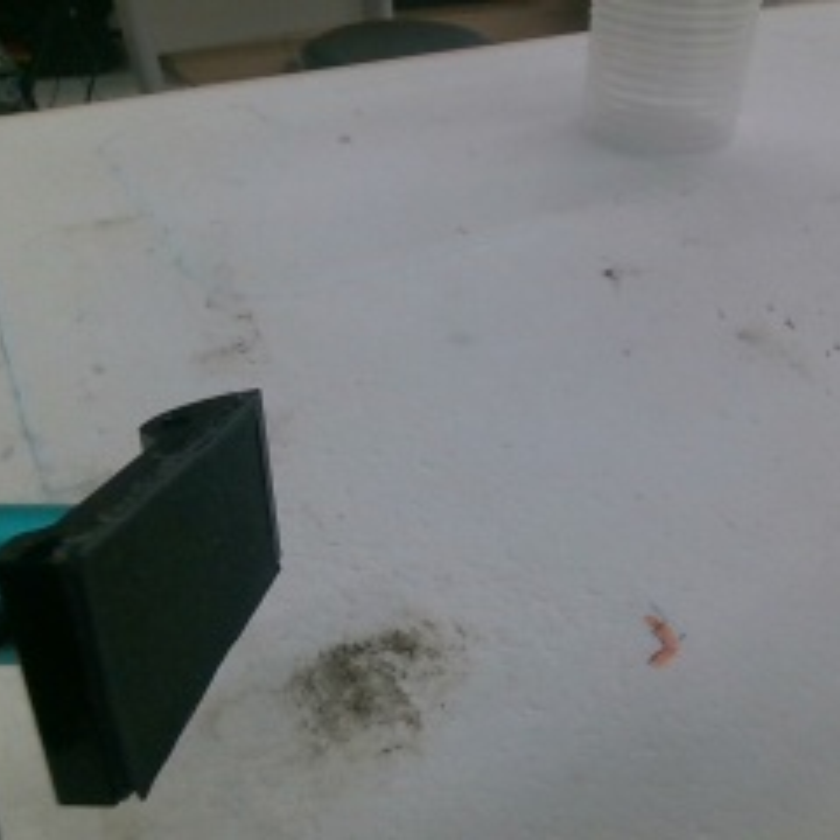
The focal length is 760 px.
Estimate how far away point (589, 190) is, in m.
0.303
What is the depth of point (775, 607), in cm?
15.3
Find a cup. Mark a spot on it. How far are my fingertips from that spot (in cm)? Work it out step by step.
Where the fingertips would meet: at (597, 470), depth ≈ 11.4 cm
Cup: at (670, 43), depth ≈ 30.1 cm
Forward = object depth − fingertip depth = 30.1 − 11.4 = 18.7 cm
Right of the fingertips ≈ 4.5 cm
Down from the fingertips ≈ -15.7 cm
Total distance = √(forward² + right² + down²) = √(18.7² + 4.5² + (-15.7)²) = 24.8 cm
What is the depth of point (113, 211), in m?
0.273
